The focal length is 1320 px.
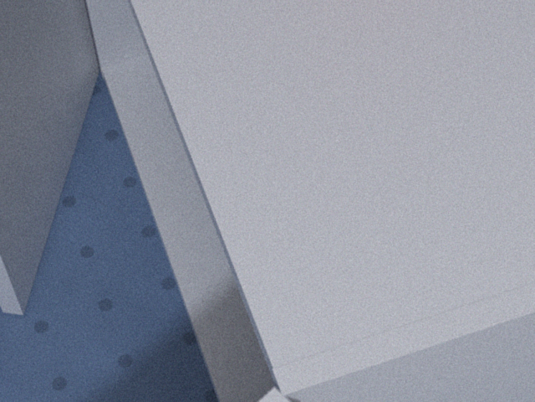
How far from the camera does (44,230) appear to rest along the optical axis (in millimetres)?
897

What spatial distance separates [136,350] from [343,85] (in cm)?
32.2

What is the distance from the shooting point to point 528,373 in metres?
0.58

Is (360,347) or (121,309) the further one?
(121,309)

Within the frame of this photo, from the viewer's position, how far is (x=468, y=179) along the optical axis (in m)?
0.57

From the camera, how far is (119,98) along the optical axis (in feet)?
3.15

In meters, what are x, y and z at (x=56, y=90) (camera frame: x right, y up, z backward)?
(-0.141, 0.074, -0.883)

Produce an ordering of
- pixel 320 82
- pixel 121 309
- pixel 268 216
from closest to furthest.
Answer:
pixel 268 216
pixel 320 82
pixel 121 309

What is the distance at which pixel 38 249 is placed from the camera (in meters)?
0.89

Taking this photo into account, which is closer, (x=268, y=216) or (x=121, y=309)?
(x=268, y=216)

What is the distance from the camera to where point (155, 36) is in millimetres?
620

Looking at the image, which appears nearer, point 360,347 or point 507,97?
point 360,347

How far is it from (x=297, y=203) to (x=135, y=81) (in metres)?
0.43

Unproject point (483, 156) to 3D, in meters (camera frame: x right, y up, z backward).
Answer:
(0.094, 0.020, -0.576)

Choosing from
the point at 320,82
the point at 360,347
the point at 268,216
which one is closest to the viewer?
the point at 360,347

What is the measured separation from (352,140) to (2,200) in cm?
29.6

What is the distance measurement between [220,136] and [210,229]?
31.2cm

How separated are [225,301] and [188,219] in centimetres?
6.9

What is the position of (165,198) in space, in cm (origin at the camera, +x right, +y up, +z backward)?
(-7.0, 0.2, -90.9)

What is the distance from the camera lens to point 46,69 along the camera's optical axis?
2.803ft

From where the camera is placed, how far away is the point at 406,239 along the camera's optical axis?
0.55 meters

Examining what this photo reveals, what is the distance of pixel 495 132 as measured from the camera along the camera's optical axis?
1.913 ft

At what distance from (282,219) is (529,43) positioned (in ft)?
0.49
